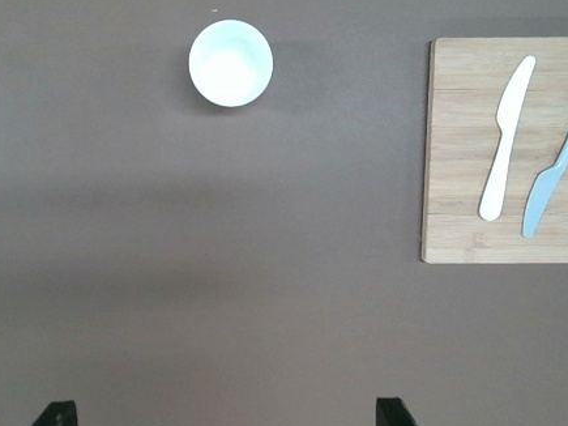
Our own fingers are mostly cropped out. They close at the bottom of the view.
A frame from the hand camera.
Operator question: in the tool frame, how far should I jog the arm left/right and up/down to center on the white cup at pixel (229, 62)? left: 17 millimeters; up: 182 millimeters
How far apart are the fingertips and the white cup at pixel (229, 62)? 414 millimeters
